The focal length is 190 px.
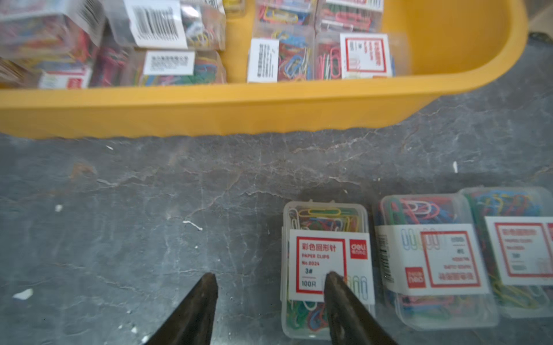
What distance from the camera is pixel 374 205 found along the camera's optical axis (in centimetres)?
14.4

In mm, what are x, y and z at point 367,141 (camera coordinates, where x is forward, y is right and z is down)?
(158, 79, -23)

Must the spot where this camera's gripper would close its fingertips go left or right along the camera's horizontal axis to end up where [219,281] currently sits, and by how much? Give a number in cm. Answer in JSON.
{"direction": "left", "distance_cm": 3.6}

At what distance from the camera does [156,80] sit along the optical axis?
0.457 ft

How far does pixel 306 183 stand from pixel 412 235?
0.236 ft

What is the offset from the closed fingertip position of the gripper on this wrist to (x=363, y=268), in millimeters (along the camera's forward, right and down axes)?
(16, 53, 1)

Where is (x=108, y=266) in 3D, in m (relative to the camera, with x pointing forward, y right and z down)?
(0.135, -0.113, 0.061)

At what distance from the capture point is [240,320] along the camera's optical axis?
0.415 ft

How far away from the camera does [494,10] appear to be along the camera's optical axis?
4.06 inches

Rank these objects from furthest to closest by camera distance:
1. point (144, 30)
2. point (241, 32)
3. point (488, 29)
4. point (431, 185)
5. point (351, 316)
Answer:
point (241, 32) > point (431, 185) > point (144, 30) > point (488, 29) > point (351, 316)

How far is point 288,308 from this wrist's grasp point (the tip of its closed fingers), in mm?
28

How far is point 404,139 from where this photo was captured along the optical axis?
15.8 cm

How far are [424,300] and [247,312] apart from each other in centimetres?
10.6

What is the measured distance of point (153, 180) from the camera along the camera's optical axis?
0.149 meters

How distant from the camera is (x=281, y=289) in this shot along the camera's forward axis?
131mm

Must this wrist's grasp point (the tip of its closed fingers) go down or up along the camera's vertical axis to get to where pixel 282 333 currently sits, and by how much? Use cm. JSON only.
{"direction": "down", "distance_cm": 4.6}

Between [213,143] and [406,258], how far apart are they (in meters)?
0.150

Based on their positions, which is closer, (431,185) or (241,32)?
(431,185)

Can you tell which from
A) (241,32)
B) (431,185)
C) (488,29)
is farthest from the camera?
(241,32)

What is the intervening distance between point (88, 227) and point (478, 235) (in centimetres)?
25.9

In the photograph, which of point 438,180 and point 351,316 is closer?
point 351,316

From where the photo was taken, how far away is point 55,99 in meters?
0.083

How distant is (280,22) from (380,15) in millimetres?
80

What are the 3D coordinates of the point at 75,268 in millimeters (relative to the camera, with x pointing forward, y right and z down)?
(134, -135, 63)

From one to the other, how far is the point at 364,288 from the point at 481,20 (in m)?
0.156

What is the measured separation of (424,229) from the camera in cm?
11.6

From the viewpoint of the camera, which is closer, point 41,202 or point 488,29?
point 488,29
